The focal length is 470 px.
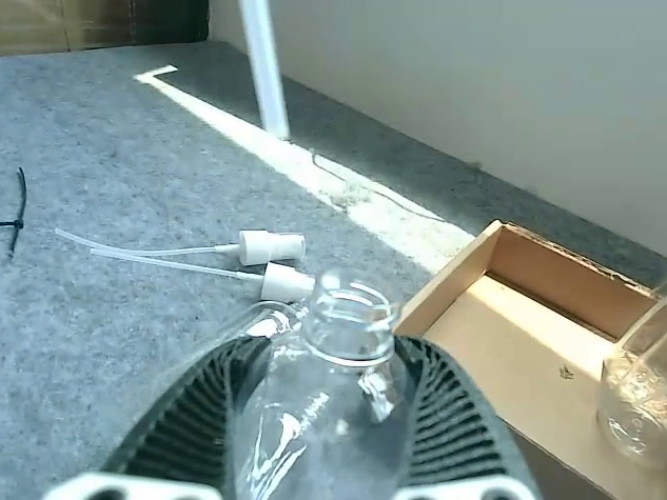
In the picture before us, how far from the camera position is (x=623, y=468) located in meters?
0.228

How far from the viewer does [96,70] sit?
0.549 meters

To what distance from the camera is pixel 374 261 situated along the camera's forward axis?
0.336 m

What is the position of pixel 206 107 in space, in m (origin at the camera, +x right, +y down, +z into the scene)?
(-0.135, -0.151, 0.511)

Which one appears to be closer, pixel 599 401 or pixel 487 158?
pixel 599 401

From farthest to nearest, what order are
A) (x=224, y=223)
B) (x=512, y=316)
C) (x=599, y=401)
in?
1. (x=224, y=223)
2. (x=512, y=316)
3. (x=599, y=401)

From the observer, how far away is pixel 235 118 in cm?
49.9

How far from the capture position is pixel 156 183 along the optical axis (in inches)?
14.87

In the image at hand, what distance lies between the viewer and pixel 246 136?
469mm

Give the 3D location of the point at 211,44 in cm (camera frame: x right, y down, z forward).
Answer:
(-17.4, -29.3, 68.5)

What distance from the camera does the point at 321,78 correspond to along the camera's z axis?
592 millimetres

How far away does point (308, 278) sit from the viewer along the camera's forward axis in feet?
0.941

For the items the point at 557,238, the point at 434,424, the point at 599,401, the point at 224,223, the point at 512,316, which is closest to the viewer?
the point at 434,424

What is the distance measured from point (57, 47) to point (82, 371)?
1.805 feet

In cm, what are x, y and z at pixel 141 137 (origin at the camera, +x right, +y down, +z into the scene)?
(-17.3, -10.2, 43.6)

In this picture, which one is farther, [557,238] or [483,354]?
[557,238]

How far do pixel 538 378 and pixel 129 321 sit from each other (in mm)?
230

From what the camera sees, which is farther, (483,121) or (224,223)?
(483,121)

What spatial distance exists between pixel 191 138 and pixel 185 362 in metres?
0.266

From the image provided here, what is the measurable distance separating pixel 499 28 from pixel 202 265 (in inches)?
13.20

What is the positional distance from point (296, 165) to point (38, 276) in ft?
0.742

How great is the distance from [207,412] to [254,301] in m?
0.199

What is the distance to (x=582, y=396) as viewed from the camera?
0.859 ft
